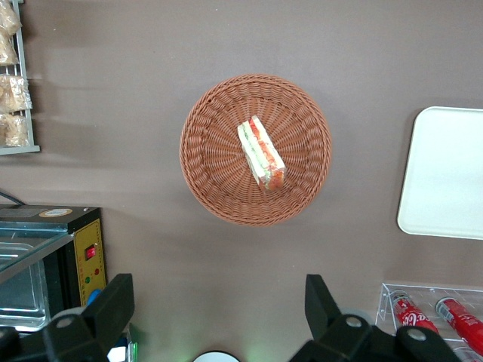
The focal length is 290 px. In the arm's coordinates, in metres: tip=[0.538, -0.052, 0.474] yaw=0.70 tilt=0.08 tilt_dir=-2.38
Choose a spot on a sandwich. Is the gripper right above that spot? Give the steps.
Sandwich: pixel (262, 154)
Going straight down, the gripper lands at: (254, 171)
Gap right in the image: about 0.018 m
Gap up in the image: about 0.044 m
Image right, in the arm's axes = (cos(yaw), sin(yaw)) = (cos(0.70), sin(0.70)) = (0.765, 0.644)
Image up, in the arm's axes = (-sin(yaw), cos(yaw)) = (-0.644, 0.765)
Move = gap right * image right + gap up * image up = 0.018 * (0.765, 0.644) + 0.044 * (-0.644, 0.765) = (-0.015, 0.045) m
Goal = tip + move = (0.538, -0.052) + (-0.015, 0.045) = (0.523, -0.007) m
Distance to move = sqrt((-0.015)^2 + 0.045^2) = 0.047 m
Lined up (within 0.02 m)? 0.047 >= 0.02, so no
